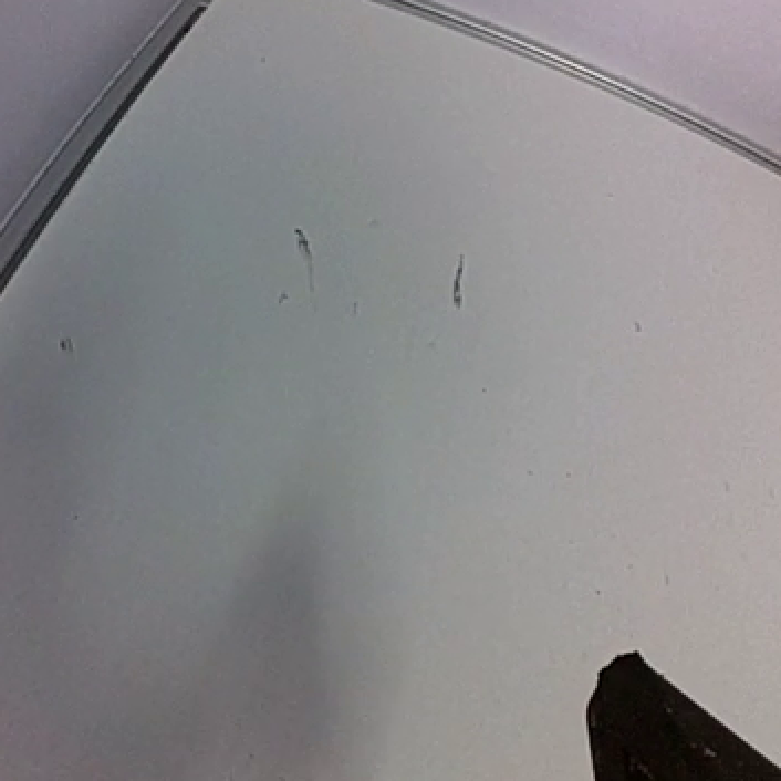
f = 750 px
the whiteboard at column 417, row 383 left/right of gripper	right
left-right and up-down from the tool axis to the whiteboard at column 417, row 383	0.04 m right / 0.04 m down
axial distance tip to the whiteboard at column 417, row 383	0.16 m
